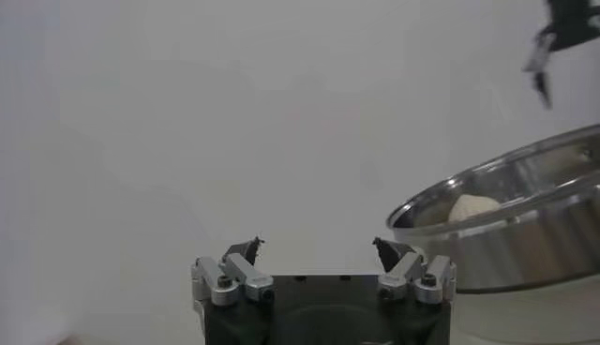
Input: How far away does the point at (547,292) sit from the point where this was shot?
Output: approx. 256mm
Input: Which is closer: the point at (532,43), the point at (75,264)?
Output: the point at (75,264)
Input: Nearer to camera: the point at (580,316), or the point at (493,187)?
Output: the point at (580,316)
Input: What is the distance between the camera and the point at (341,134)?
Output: approx. 662mm
